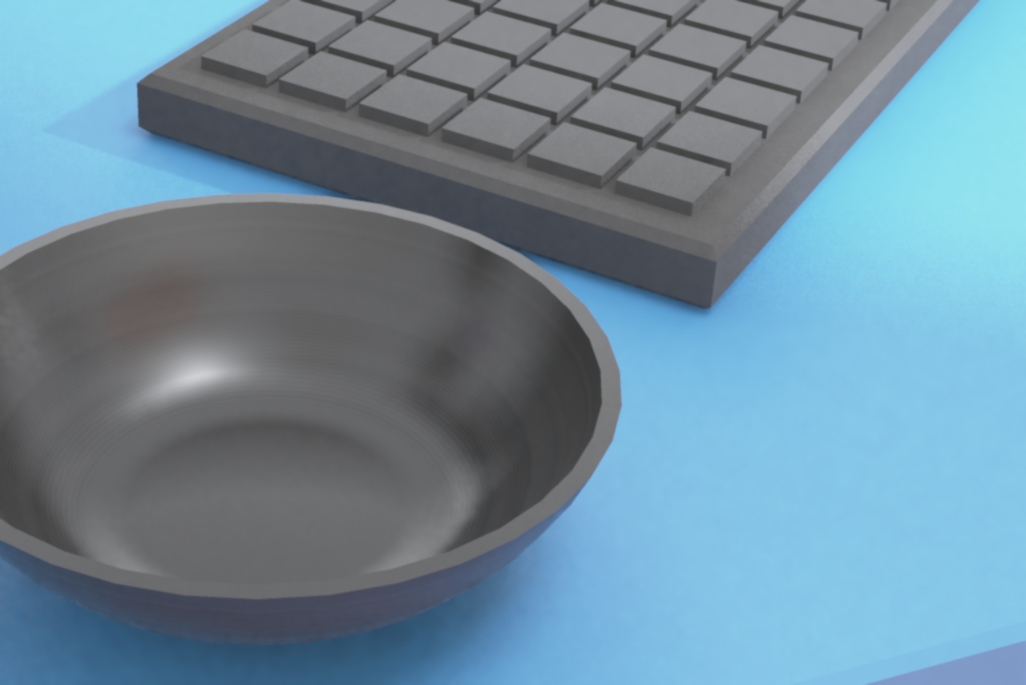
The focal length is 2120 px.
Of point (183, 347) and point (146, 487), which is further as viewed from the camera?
point (183, 347)

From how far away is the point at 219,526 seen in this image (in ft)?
1.077

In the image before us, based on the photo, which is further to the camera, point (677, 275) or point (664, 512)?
point (677, 275)

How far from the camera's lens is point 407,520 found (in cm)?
33.3

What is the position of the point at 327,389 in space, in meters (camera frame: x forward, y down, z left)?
(0.359, 0.008, 0.031)

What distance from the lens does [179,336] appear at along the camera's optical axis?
358 mm

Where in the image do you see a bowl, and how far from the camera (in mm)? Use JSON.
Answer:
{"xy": [286, 413], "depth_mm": 355}

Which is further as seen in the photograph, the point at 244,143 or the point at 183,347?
the point at 244,143

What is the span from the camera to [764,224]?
41.1 centimetres

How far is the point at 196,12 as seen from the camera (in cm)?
49.6

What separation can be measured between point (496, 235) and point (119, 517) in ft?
0.366

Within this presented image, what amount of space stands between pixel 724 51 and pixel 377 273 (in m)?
0.126

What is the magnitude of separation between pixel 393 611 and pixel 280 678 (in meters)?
0.028

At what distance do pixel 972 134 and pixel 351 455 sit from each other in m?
0.187

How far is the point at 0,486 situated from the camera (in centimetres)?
31.9

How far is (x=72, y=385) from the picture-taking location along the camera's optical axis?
345 millimetres

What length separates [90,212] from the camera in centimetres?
41.5

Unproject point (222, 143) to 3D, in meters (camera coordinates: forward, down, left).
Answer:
(0.433, -0.041, 0.059)
